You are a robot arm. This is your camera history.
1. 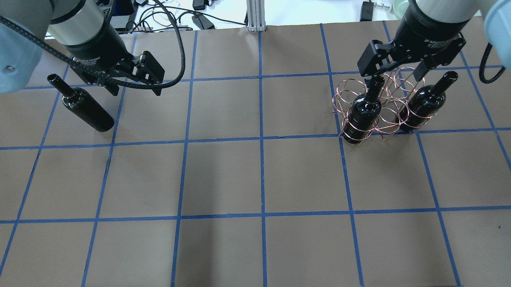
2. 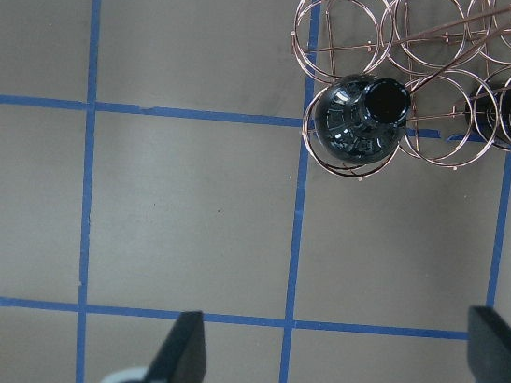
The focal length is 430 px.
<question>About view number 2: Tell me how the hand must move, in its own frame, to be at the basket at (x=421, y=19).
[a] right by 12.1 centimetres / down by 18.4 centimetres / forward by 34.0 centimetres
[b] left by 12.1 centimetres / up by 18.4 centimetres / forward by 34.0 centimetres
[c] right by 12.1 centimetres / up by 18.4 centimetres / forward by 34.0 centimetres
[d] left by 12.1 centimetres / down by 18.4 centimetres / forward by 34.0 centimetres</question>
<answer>[c]</answer>
